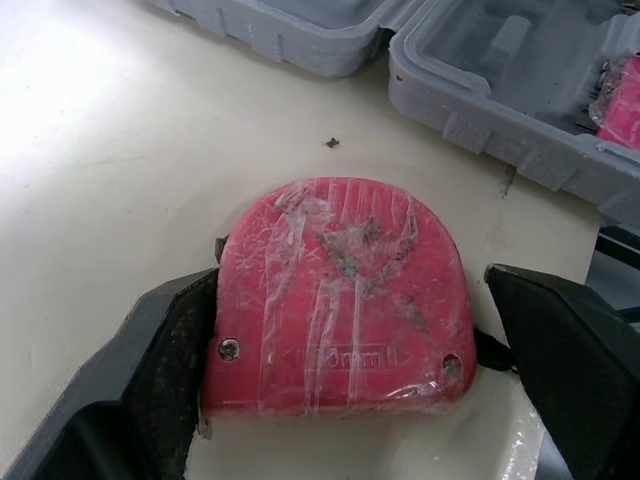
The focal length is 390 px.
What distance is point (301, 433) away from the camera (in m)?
0.090

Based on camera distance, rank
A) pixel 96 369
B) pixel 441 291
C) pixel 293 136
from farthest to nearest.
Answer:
pixel 293 136, pixel 441 291, pixel 96 369

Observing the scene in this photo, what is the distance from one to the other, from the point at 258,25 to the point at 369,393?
11.7 cm

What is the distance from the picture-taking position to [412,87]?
0.371ft

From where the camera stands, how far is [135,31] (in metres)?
0.148

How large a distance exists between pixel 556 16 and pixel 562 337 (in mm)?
139

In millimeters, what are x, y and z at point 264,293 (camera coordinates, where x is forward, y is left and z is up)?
(84, 12, -11)

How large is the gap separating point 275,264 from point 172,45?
0.107 meters

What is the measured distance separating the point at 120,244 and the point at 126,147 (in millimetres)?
35

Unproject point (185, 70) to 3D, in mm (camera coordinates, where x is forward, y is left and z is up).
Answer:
(140, 49, 61)

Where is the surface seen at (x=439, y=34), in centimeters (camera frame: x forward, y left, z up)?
(13.0, -3.9, 6.9)

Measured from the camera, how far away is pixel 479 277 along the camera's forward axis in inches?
4.32

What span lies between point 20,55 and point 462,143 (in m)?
0.157

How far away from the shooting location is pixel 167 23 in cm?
15.0

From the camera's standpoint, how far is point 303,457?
0.088m

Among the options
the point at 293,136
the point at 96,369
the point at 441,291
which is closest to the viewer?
the point at 96,369

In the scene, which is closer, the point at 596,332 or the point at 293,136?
the point at 596,332

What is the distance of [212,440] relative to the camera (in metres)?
0.088

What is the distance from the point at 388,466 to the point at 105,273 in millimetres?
85

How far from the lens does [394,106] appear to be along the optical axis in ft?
0.409

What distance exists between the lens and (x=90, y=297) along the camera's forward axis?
10.1 centimetres

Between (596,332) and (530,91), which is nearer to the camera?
(596,332)

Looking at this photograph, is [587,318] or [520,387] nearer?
[587,318]
